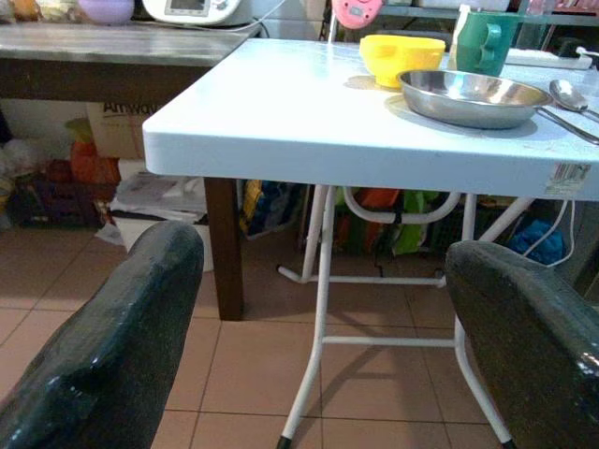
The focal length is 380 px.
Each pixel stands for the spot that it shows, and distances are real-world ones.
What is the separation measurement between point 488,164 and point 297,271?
0.977 metres

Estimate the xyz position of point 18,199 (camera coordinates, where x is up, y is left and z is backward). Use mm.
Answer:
(78, 1014, -1346)

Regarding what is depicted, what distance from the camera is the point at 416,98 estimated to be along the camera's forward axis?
1.280 feet

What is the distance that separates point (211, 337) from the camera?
1.029 meters

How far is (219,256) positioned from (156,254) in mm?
899

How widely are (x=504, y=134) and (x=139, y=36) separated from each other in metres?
0.787

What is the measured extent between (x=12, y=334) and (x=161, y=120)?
1011 mm

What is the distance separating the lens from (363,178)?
334mm

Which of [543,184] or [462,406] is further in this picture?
[462,406]

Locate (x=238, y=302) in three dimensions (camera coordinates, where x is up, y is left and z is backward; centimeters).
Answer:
(-22.1, 18.0, -104.3)

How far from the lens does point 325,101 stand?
1.424 ft

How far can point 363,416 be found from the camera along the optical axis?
2.860 feet

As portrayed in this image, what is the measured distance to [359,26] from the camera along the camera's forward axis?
34.99 inches

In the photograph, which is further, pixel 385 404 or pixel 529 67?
pixel 385 404

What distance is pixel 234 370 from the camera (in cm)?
95.0

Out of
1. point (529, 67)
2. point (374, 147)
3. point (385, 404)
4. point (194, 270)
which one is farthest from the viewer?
point (385, 404)

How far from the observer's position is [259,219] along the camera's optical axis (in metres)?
1.295

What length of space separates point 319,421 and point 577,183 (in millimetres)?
742

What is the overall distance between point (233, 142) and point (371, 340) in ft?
2.259

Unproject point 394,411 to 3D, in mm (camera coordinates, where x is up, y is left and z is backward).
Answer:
(-441, -210, -885)

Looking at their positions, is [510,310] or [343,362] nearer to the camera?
[510,310]

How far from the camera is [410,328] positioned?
1.082m

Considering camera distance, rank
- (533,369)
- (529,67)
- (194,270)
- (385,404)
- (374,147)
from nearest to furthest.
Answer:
(533,369)
(194,270)
(374,147)
(529,67)
(385,404)
